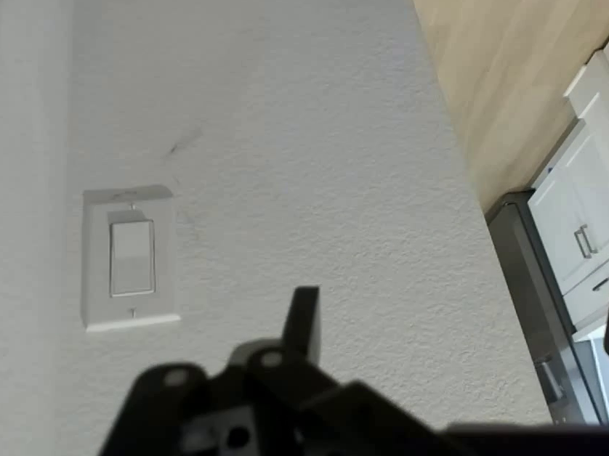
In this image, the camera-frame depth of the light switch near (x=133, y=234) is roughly 44.0 centimeters.
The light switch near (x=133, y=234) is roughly 3.3 centimeters across.
